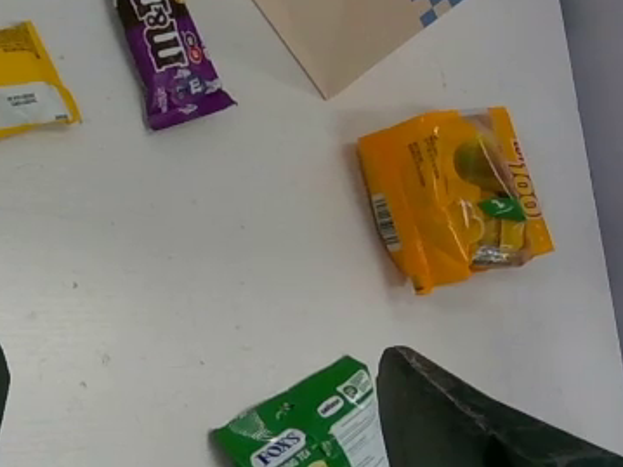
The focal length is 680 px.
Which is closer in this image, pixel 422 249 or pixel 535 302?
pixel 422 249

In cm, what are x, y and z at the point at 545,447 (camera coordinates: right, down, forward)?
(3.0, 2.8, 9.1)

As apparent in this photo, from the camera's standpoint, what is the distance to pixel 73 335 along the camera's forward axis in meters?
0.359

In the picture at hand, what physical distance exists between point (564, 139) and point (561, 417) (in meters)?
0.324

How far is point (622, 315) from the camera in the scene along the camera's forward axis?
873 mm

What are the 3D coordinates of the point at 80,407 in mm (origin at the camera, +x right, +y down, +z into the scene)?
(-125, 94, 352)

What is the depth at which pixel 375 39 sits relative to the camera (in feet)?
1.635

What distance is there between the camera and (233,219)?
1.508 ft

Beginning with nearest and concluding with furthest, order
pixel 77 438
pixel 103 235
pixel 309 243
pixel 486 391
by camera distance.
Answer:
pixel 77 438 → pixel 103 235 → pixel 309 243 → pixel 486 391

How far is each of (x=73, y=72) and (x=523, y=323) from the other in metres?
0.485

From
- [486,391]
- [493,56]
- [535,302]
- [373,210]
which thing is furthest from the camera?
[493,56]

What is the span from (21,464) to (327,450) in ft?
0.633

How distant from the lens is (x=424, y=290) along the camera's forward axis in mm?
539

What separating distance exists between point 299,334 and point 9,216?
0.706 feet

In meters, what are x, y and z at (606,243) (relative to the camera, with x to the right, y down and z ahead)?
(0.359, 0.015, 0.897)

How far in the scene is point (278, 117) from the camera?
1.684 ft

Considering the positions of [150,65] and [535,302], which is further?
[535,302]

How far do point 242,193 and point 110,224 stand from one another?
0.108 metres

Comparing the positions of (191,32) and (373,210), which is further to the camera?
(373,210)

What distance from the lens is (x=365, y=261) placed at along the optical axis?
54.4 cm

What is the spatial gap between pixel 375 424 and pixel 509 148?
0.855ft

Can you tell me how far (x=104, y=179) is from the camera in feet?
1.300

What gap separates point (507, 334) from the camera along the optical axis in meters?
0.662
